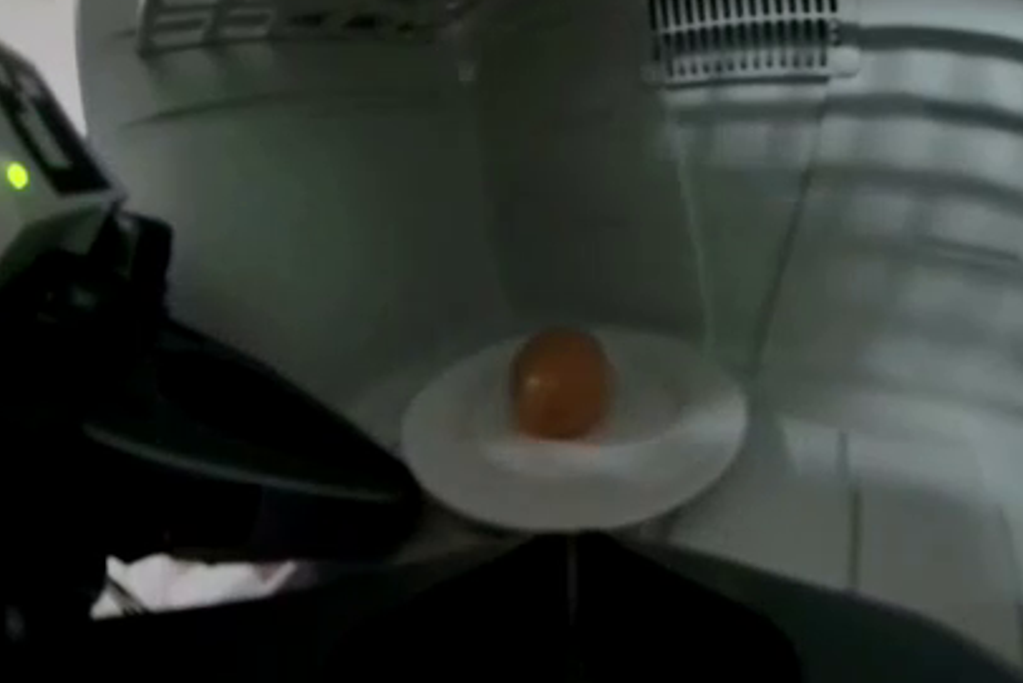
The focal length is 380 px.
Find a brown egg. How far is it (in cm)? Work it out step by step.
Pixel: (563, 379)
Endpoints: (557, 331), (567, 437)
Apparent span = √((567 − 557)² + (437 − 331)²) = 106 px
Physical span ≈ 4.2 cm
Distance = focal length × physical span / apparent span = 380 × 4.2 / 106 = 15.1 cm
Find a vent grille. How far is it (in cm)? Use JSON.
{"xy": [747, 23], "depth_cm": 12.7}
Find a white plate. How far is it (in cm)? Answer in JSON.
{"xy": [696, 404], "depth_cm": 15.0}
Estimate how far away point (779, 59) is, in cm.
12.8
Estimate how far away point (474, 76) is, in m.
0.205
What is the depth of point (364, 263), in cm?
18.8
